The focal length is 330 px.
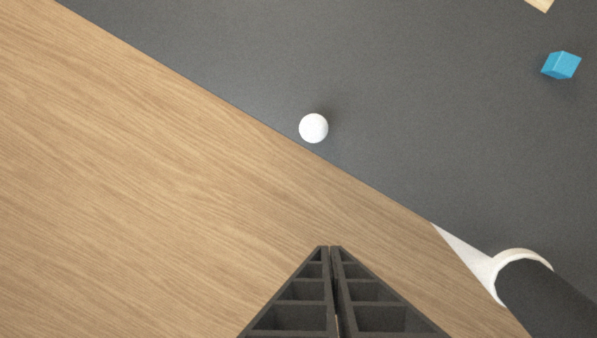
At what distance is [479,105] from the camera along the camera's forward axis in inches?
17.84

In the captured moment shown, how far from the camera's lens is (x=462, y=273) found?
4.265 feet

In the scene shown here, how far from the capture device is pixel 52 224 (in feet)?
4.611

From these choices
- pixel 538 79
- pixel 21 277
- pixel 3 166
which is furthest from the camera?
pixel 21 277

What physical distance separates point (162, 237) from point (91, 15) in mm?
1067

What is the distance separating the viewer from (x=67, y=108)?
1.294 meters

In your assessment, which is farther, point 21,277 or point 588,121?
point 21,277

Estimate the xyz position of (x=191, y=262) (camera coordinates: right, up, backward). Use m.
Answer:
(-0.444, -0.389, -1.387)

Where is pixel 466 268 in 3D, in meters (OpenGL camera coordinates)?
(0.653, -0.387, -1.294)

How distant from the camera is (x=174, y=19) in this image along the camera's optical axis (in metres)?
0.463

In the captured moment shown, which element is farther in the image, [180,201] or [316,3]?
[180,201]

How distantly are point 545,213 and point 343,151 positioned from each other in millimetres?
301

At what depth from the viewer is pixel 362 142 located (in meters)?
0.476

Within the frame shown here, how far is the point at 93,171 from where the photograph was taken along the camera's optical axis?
134.0 centimetres

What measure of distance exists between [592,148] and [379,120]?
0.289 metres

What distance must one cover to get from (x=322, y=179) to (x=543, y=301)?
90.9cm

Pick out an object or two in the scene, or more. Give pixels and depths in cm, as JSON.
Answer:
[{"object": "block", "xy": [561, 65], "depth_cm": 41.2}, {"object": "ball", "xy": [313, 128], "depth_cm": 43.8}]

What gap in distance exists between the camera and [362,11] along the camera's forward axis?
441mm
